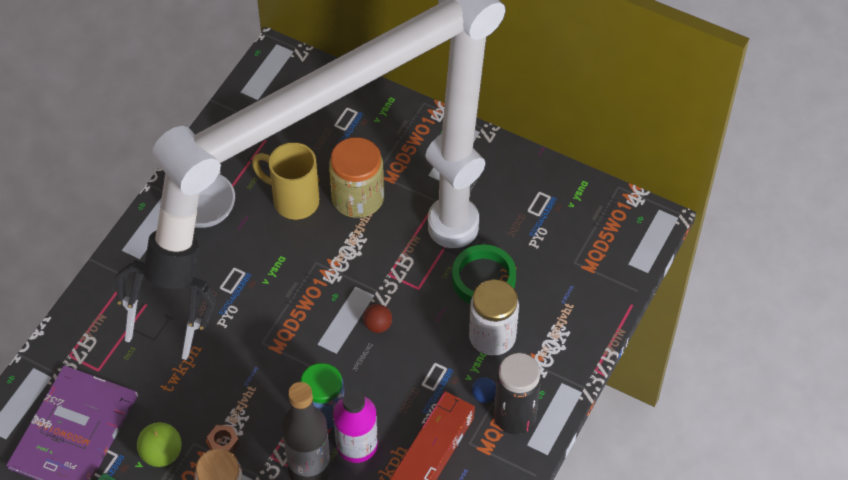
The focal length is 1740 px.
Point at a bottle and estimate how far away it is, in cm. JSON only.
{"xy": [355, 427], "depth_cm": 236.9}
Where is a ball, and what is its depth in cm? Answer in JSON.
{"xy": [484, 390], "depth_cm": 247.6}
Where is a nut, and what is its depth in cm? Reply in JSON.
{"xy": [221, 433], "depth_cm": 246.5}
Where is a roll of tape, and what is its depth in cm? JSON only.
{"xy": [480, 254], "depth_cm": 262.6}
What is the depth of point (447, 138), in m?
2.45
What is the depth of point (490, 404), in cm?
250.2
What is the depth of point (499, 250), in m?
2.62
